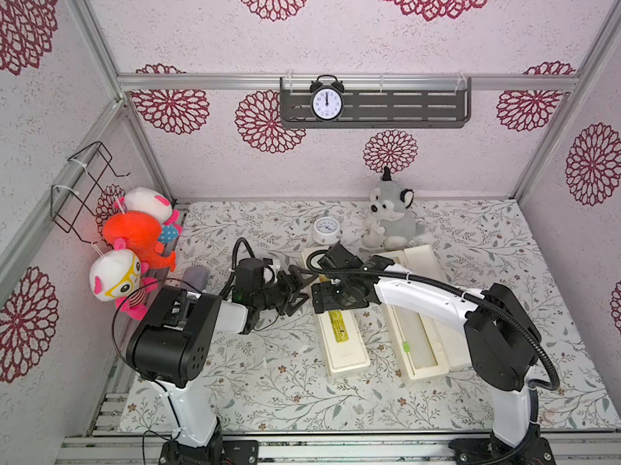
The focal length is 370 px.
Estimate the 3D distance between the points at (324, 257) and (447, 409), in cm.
45.1
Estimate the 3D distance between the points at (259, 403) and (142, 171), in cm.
76.7
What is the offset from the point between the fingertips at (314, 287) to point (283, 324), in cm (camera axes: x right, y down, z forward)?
-8.0, 9.8, 0.1
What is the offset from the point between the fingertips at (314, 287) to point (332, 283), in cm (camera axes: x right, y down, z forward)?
4.6, -2.7, -12.5
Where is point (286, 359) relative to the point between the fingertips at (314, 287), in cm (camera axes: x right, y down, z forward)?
-6.5, 16.7, -5.9
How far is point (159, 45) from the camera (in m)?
0.892
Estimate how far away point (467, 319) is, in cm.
50.7
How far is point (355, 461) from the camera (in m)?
0.768
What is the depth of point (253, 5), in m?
0.826
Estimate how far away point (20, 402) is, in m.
0.676
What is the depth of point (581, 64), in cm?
92.3
